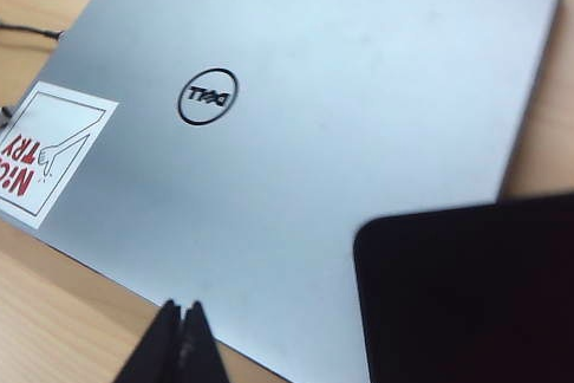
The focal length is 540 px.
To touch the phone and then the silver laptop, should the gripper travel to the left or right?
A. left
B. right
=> A
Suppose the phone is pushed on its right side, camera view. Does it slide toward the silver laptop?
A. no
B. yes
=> B
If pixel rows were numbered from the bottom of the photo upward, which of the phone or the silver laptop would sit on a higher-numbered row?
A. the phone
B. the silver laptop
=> B
